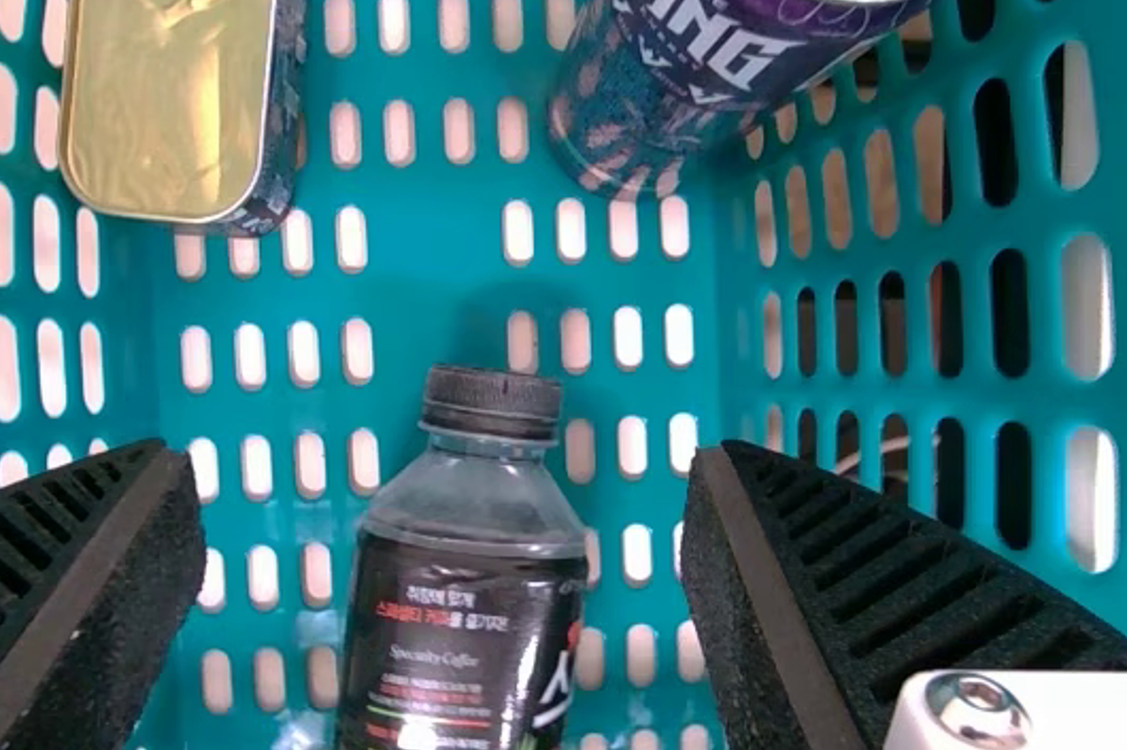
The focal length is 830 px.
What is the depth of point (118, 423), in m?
0.253
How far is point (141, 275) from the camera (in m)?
0.265
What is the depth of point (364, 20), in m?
0.273
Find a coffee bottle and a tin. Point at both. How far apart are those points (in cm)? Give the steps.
Coffee bottle: at (449, 691), depth: about 21.3 cm
Tin: at (171, 94), depth: about 22.3 cm
Gap in the image plane: about 17.5 cm
Depth gap = 22.3 - 21.3 = 1.0 cm
Straight-line distance = sqrt(gap in the image plane^2 + depth gap^2) = sqrt(17.5^2 + 1.0^2) = 17.5 cm
